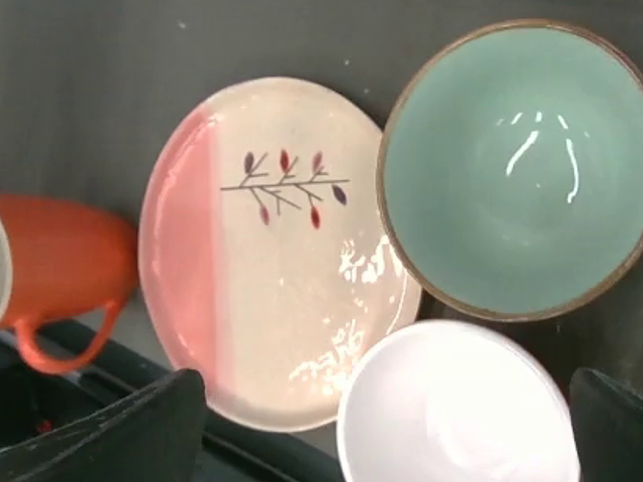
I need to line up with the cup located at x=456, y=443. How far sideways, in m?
right 0.032 m
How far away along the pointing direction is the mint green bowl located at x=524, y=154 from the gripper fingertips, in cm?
approx. 15.4 cm
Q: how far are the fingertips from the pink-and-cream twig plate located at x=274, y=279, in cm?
approx. 23.8 cm
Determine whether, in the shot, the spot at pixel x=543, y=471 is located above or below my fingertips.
below
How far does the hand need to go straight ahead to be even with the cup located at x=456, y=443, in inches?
approx. 2.7 in
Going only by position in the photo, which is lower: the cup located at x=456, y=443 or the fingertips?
the cup located at x=456, y=443
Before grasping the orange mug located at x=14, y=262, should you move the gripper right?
no
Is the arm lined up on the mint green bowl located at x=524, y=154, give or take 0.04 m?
no
